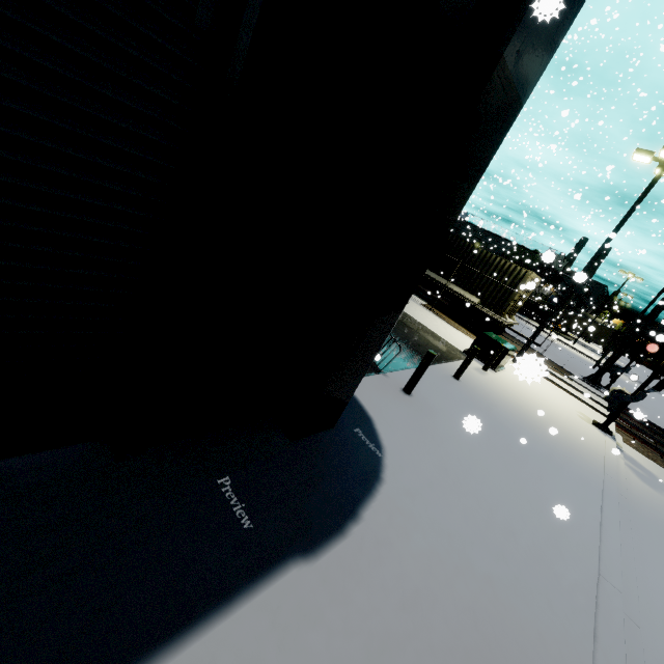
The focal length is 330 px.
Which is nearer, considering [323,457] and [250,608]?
[250,608]

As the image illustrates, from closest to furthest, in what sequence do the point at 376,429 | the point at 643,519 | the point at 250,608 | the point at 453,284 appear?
the point at 250,608
the point at 376,429
the point at 643,519
the point at 453,284

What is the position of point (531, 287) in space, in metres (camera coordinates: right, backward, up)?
(3.67, -6.11, 0.81)

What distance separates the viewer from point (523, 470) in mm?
7113

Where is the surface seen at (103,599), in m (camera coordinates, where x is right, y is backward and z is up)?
(-1.68, -2.45, -1.97)

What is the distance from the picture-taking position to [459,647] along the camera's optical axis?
3291 mm

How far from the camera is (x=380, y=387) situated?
294 inches

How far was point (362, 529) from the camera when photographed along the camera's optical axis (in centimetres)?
398

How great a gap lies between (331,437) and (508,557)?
2.97 metres

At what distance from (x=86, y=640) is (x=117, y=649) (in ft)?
0.70

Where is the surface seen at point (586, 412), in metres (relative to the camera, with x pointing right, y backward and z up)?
(10.88, -14.19, -3.44)

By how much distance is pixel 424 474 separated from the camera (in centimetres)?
545

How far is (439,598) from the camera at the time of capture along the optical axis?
12.0 feet

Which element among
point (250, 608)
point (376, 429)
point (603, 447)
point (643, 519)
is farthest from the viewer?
point (603, 447)

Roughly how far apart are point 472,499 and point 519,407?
646 cm

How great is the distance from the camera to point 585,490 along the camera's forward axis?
762 cm

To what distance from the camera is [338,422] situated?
5.62 metres

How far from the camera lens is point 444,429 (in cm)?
712

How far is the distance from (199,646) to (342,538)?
5.57ft

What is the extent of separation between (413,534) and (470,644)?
1115 mm

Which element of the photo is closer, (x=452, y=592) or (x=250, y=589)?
(x=250, y=589)

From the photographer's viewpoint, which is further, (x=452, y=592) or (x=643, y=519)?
(x=643, y=519)

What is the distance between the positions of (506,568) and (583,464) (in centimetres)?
629
